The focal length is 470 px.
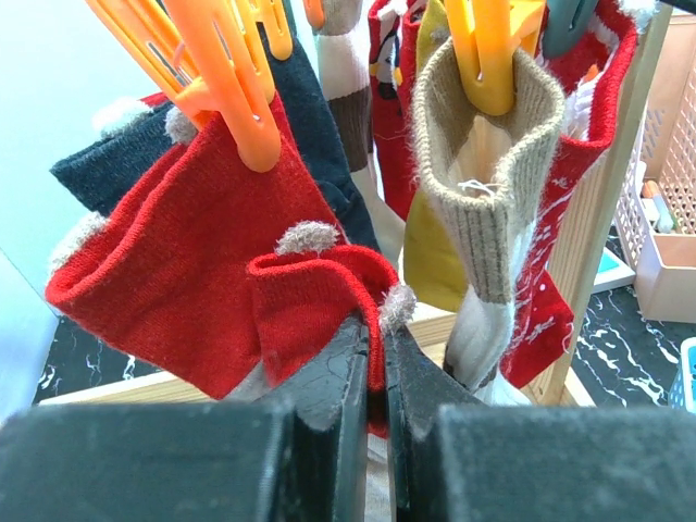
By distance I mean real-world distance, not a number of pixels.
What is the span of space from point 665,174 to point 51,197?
0.908m

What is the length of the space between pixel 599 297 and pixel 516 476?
2.156 feet

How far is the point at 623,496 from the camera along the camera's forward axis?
2.8 centimetres

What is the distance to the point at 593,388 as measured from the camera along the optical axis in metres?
0.503

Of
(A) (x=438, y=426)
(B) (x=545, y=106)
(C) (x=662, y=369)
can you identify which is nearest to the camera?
(A) (x=438, y=426)

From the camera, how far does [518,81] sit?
0.100m

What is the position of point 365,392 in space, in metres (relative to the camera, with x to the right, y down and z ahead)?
(0.004, 0.028, 0.101)

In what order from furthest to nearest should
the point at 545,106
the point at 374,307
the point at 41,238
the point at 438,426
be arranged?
the point at 41,238 → the point at 374,307 → the point at 545,106 → the point at 438,426

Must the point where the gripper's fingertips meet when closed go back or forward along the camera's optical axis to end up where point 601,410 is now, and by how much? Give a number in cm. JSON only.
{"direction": "back", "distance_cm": 11.7}

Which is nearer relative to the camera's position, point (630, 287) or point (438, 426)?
point (438, 426)

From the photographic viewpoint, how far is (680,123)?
670mm

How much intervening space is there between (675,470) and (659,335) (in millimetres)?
629

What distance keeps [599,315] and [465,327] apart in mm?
561

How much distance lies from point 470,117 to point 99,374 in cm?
65.7

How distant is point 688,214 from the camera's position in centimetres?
64.4

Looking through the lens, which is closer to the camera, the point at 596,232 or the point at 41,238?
the point at 596,232

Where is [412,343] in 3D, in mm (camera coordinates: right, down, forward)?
(16, 20, 111)

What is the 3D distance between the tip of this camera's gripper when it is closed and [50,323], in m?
0.726

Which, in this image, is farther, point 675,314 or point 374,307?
point 675,314

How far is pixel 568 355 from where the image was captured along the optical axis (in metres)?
0.423

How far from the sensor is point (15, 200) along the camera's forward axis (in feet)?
2.078

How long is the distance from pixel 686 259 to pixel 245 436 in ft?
2.193

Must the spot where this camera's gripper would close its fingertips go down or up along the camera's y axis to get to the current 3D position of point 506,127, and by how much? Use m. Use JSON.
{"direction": "up", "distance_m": 0.050}

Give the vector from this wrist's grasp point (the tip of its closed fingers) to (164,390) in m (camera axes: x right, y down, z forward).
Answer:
(-0.219, 0.130, 0.405)

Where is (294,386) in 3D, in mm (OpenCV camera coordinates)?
(-10, 23, 87)

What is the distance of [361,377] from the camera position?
0.092 m

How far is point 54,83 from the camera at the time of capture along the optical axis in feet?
1.850
